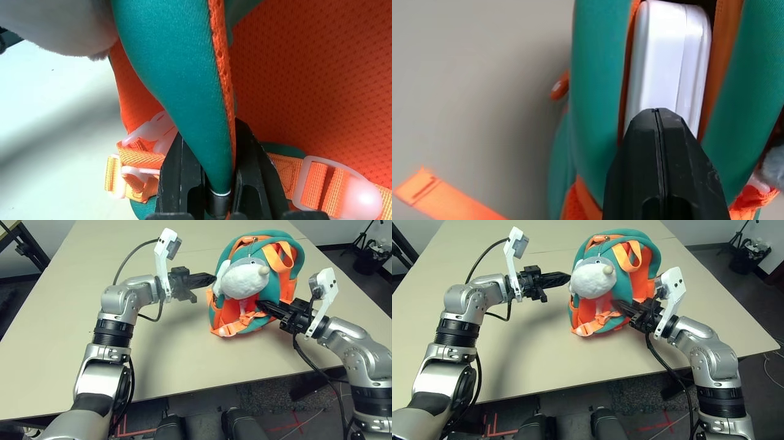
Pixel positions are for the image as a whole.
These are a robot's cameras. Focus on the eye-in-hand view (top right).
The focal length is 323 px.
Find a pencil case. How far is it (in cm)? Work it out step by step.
Pixel: (667, 66)
Edges: (631, 63), (706, 73)
Span in the image = sqrt((706 - 631)^2 + (73 - 63)^2) = 76 px
Actual span ≈ 2.8 cm
Distance from the camera = focal length * actual span / span in the image = 323 * 2.8 / 76 = 11.9 cm
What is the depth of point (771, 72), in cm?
10.8
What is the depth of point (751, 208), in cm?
19.1
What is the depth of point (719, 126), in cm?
12.0
